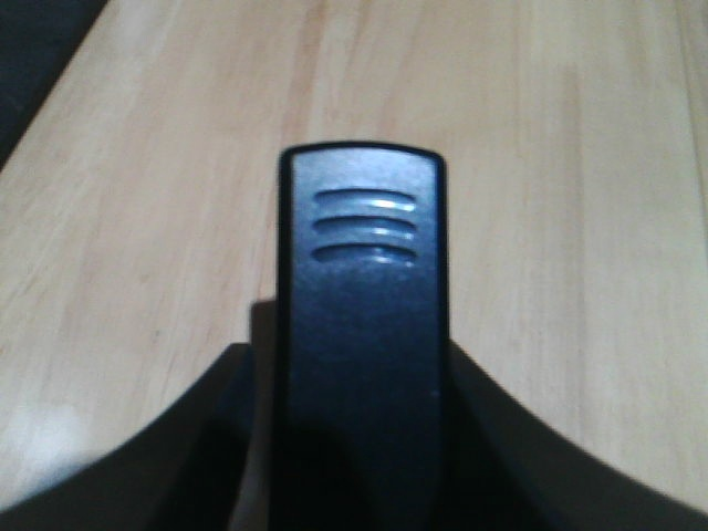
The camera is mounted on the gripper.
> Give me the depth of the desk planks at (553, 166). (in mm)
228 millimeters.
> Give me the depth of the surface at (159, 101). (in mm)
243 millimeters.
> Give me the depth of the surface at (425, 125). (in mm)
239 millimeters.
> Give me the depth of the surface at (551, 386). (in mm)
185 millimeters.
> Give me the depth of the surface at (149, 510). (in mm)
61 millimeters.
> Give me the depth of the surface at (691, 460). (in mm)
175 millimeters.
